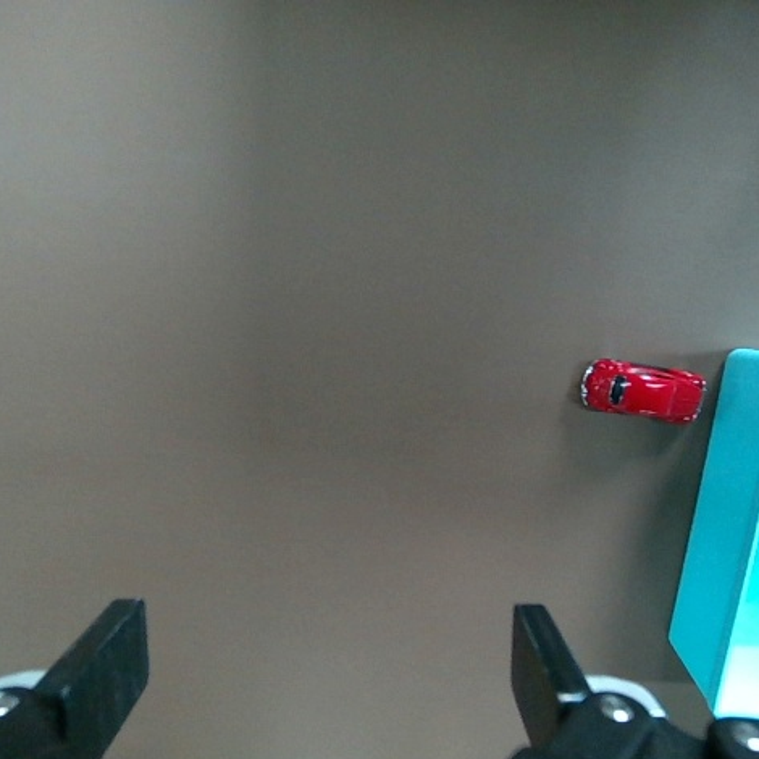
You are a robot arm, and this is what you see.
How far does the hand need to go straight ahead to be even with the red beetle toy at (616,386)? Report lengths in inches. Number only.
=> 12.9
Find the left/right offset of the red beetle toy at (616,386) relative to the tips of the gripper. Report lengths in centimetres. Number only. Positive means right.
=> +20.1
